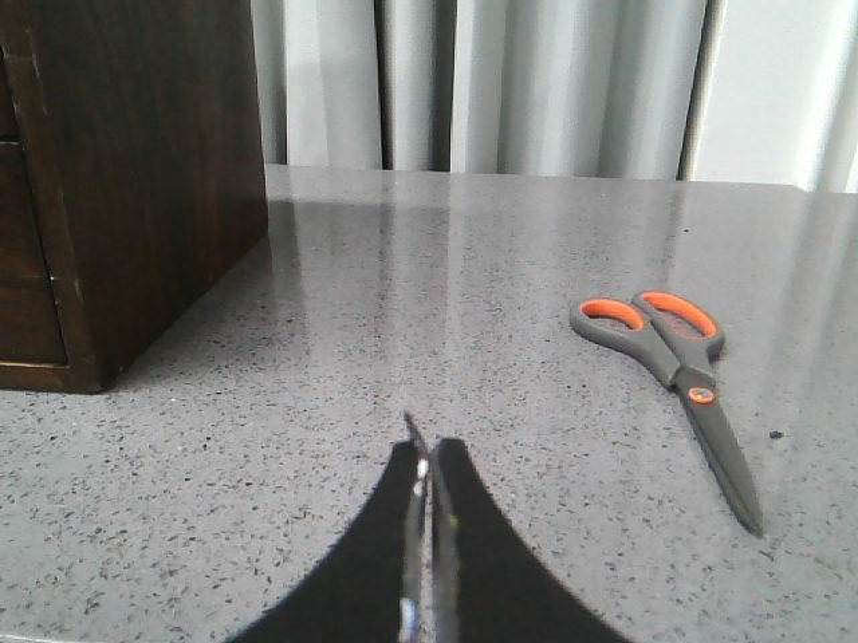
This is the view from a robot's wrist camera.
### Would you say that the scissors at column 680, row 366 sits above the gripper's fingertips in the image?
Yes

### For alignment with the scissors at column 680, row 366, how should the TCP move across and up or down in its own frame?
Right 12.2 centimetres, then down 6.9 centimetres

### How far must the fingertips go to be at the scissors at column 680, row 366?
Roughly 23.6 centimetres

